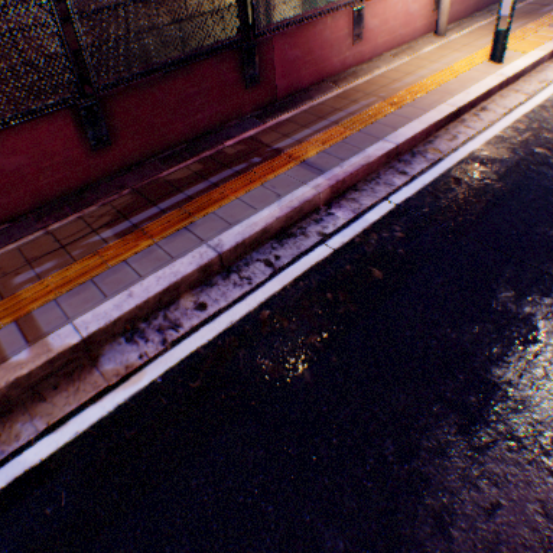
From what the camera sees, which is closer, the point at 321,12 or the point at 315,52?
the point at 321,12

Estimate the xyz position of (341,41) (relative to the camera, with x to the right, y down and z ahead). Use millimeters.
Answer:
(1035, -3791, 6992)

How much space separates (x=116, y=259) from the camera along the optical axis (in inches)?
173

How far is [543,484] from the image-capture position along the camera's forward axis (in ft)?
9.80

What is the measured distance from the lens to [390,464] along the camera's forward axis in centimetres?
312

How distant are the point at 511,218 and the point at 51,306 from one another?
448cm

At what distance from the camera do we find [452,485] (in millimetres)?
3009

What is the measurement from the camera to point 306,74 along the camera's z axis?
6.84 meters

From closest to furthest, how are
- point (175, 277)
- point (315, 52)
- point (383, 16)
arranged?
point (175, 277) < point (315, 52) < point (383, 16)

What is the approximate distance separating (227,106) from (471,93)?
3540mm

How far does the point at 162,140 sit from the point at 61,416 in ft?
11.6

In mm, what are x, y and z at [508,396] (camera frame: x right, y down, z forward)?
(1590, 790, 3392)

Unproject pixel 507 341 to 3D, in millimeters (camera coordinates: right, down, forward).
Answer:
(1757, 462, 3710)

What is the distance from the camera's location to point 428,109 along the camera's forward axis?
246 inches

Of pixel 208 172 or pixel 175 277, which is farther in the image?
pixel 208 172

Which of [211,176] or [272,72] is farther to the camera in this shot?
[272,72]

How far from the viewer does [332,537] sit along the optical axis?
2.85 m

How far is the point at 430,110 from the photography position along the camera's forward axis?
6201 millimetres

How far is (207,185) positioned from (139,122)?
119cm

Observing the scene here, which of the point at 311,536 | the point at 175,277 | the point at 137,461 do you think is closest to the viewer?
the point at 311,536

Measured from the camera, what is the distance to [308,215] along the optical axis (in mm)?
4986

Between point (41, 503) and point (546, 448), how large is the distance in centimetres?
319

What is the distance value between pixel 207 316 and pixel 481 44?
739 cm
